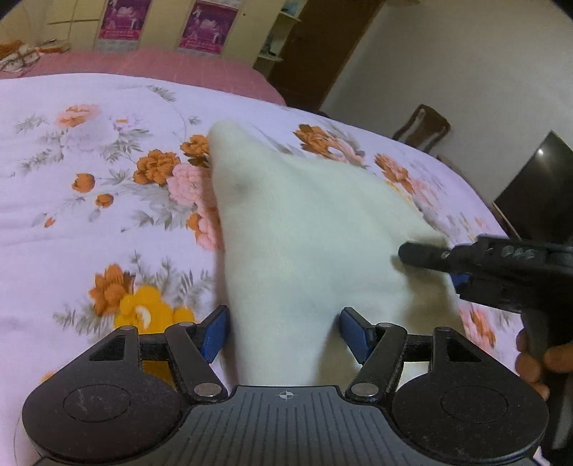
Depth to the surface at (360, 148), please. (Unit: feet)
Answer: 1.5 feet
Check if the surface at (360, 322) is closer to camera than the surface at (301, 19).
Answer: yes
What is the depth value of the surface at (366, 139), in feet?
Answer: 1.7 feet
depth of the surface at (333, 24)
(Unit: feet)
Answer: 7.2 feet
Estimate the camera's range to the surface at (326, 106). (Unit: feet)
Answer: 10.3 feet
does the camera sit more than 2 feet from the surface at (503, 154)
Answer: yes
